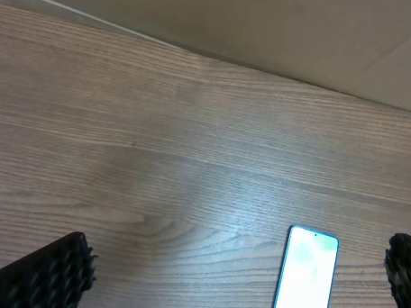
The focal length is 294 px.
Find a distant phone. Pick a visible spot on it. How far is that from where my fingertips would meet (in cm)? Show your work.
Where the fingertips would meet: pixel (228, 250), depth ~ 9.5 cm
Distant phone: pixel (308, 265), depth ~ 40.9 cm
Ahead = object depth - fingertip depth = 40.9 - 9.5 = 31.4 cm
Right of the fingertips ~ 10.9 cm
Down from the fingertips ~ 13.3 cm
Straight-line distance = sqrt(ahead**2 + right**2 + down**2) = sqrt(31.4**2 + 10.9**2 + 13.3**2) = 35.8 cm
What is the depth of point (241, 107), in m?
0.451
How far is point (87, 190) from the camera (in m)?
0.386
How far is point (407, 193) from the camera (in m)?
0.471
